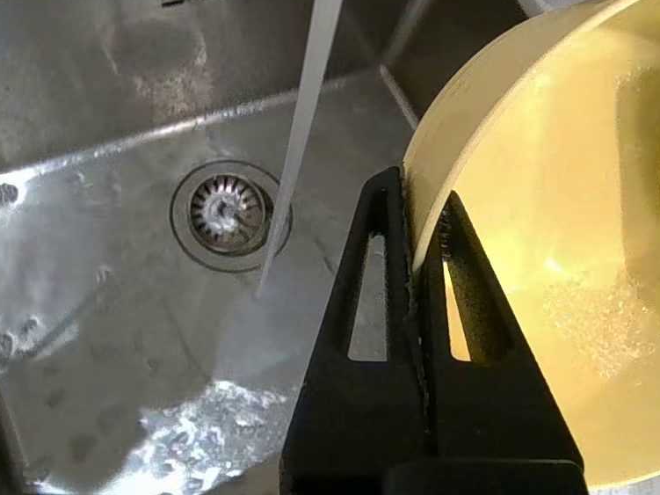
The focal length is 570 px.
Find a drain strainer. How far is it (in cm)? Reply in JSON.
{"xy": [223, 195], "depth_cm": 57.0}
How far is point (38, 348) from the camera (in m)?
0.483
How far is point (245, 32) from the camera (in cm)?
49.4
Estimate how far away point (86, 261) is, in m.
0.517
